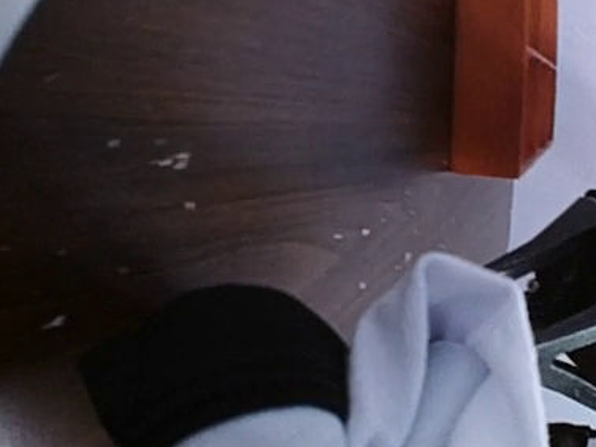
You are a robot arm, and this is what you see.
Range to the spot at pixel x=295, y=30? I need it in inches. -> 7 in
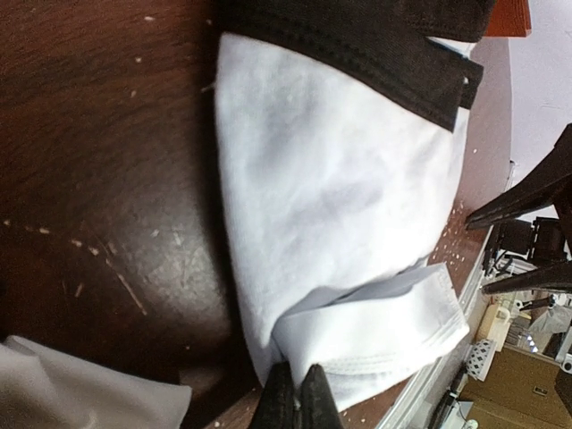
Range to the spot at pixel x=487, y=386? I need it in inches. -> 79 in
